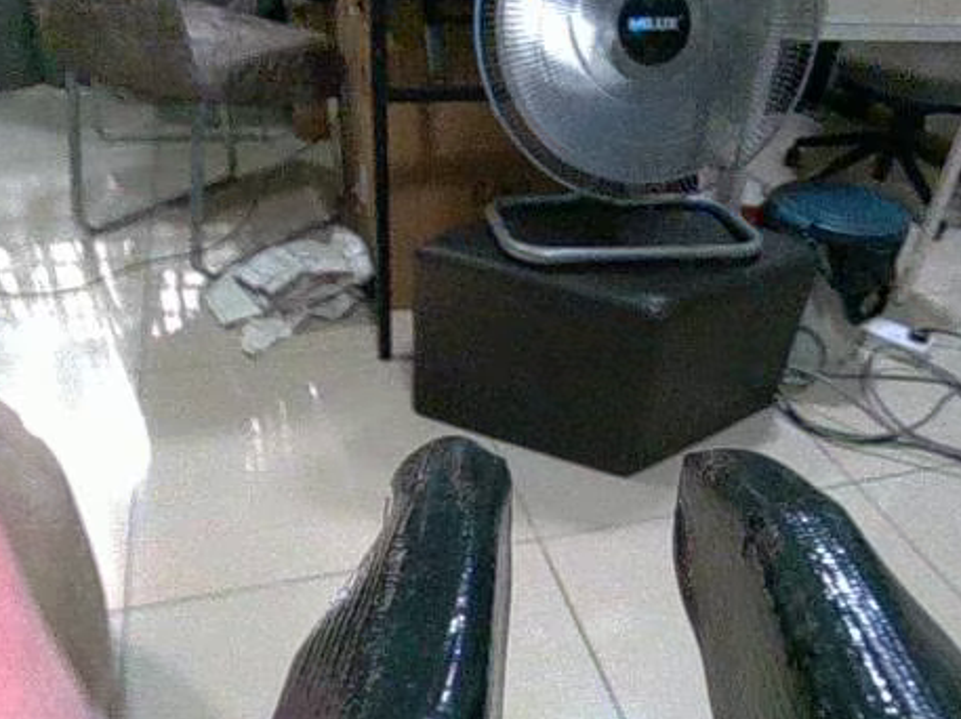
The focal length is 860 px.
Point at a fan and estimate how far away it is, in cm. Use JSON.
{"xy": [646, 40], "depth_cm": 105.5}
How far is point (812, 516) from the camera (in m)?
0.075
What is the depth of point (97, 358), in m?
1.388
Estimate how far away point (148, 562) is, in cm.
105.1
